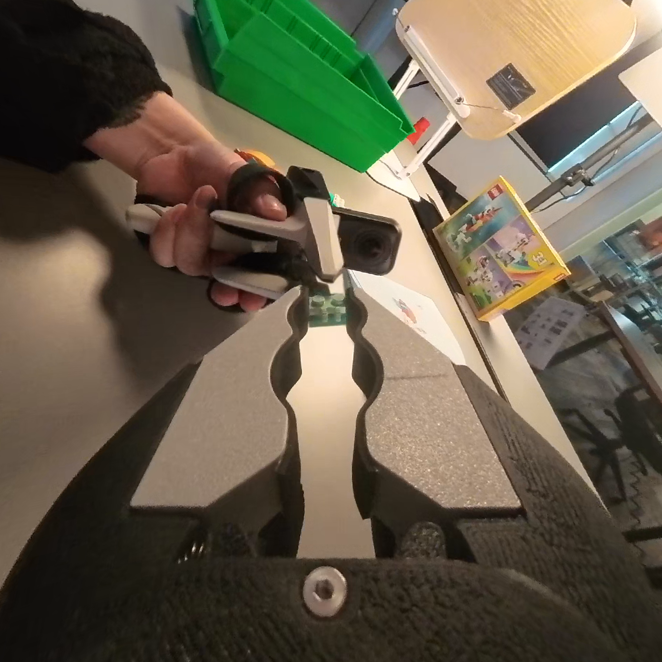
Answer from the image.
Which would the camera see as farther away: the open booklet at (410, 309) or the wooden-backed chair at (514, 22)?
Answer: wooden-backed chair
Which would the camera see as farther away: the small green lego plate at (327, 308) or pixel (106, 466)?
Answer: small green lego plate at (327, 308)
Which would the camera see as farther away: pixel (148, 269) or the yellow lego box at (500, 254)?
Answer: yellow lego box at (500, 254)
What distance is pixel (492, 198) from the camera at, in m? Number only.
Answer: 0.63
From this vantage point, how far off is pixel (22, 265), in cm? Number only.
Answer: 21
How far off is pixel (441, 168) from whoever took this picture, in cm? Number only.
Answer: 361
